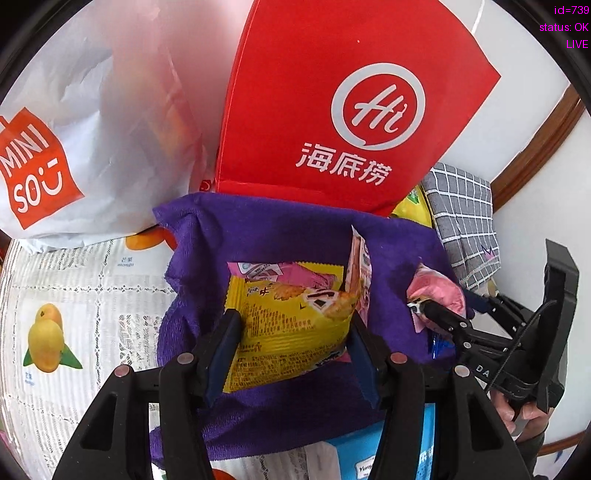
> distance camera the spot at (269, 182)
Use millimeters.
201
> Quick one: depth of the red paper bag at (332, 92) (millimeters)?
127
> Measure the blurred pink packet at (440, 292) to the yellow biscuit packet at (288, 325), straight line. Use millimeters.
180
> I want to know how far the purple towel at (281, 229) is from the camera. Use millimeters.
227
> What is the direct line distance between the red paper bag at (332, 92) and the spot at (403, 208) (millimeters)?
213
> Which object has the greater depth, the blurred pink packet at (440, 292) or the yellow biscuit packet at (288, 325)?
blurred pink packet
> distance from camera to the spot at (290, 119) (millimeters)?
145
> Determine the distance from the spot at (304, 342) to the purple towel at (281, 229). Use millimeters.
146
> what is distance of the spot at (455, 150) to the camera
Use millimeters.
325
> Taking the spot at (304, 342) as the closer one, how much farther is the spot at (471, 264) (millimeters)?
204
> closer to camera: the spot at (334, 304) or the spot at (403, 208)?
spot at (334, 304)
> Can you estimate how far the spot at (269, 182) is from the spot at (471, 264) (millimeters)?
353
